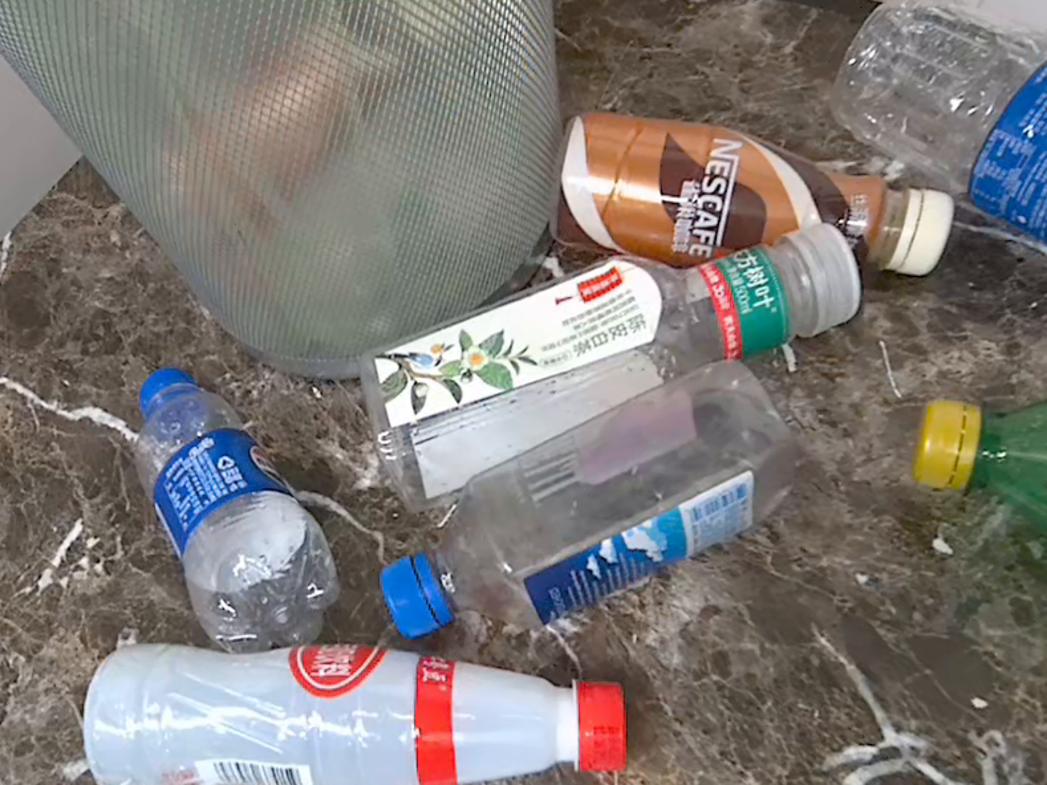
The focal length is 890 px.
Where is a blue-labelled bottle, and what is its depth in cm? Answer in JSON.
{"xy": [242, 531], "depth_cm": 36.5}
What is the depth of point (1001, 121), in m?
0.353
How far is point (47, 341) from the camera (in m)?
0.544
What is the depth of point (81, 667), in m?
0.429
